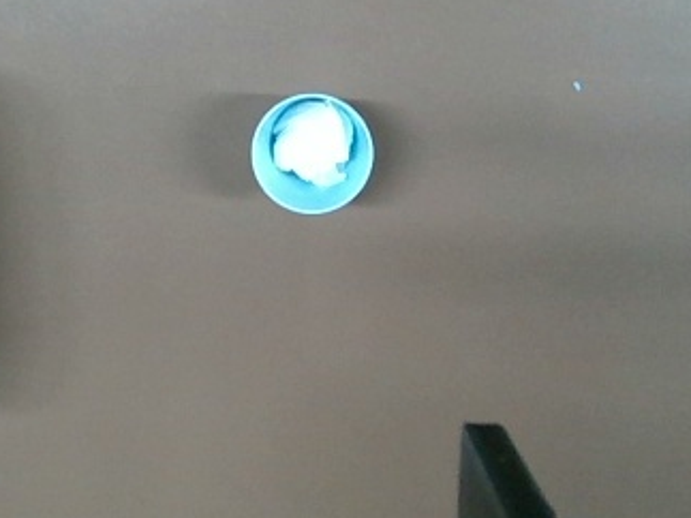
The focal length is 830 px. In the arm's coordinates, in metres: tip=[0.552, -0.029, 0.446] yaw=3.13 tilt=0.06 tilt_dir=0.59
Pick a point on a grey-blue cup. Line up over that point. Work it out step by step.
Grey-blue cup: pixel (313, 153)
Going straight down, the gripper lands at: (287, 169)
Gap right in the picture ≈ 0.019 m
Gap up in the picture ≈ 0.011 m
Picture right, in the arm's axes = (cos(yaw), sin(yaw)) = (cos(3.13), sin(3.13)) = (-1.000, 0.012)
Picture up, in the arm's axes = (-sin(yaw), cos(yaw)) = (-0.012, -1.000)
Move = gap right × picture right + gap up × picture up = 0.019 × (-1.000, 0.012) + 0.011 × (-0.012, -1.000) = (-0.019, -0.011) m
Target = tip + move = (0.552, -0.029) + (-0.019, -0.011) = (0.533, -0.040) m
Distance to move = √((-0.019)² + (-0.011)²) = 0.022 m
Lined up before the move (within 0.02 m)? 0.022 ≥ 0.02, so no
